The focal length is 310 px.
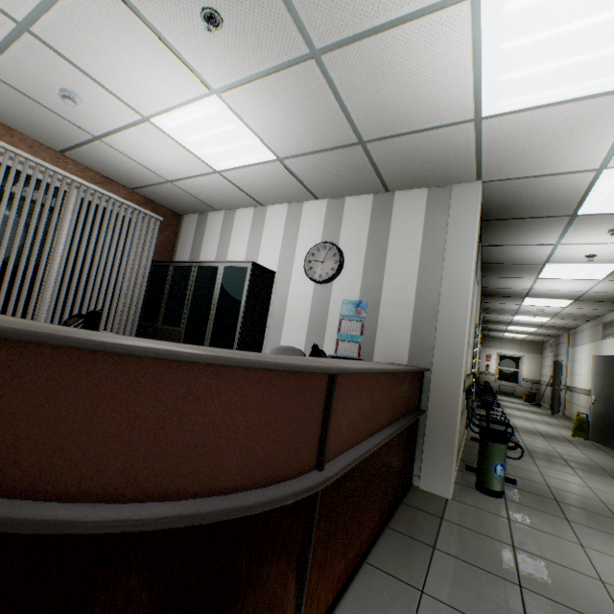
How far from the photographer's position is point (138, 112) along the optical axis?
3.12 m

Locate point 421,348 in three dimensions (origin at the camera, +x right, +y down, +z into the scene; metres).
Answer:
(1.26, 0.46, 3.37)

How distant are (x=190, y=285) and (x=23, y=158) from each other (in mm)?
2499

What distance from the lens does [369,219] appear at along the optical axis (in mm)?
3951

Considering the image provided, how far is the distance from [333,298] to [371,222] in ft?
3.60

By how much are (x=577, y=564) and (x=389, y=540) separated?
1.40 m

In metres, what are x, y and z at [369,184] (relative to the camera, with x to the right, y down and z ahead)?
(0.77, -1.50, 3.76)

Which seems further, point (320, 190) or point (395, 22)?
point (320, 190)

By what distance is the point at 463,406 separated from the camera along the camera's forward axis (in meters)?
4.61

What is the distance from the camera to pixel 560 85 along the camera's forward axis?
83.5 inches

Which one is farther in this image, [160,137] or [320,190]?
[320,190]

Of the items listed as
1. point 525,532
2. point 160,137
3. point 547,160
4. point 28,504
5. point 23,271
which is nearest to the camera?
point 28,504

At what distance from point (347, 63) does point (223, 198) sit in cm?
306

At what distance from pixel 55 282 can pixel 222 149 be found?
2981mm

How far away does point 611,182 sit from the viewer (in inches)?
119

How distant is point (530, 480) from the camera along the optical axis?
389cm

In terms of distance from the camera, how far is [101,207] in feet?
15.0

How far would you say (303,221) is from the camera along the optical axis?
4.46m

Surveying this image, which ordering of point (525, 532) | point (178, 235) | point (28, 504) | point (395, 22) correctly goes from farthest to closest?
1. point (178, 235)
2. point (525, 532)
3. point (395, 22)
4. point (28, 504)

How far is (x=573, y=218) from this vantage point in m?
3.82

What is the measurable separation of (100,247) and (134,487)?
4.80 meters

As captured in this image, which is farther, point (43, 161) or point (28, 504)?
point (43, 161)

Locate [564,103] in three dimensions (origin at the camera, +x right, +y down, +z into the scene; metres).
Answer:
(1.90, -1.50, 2.26)
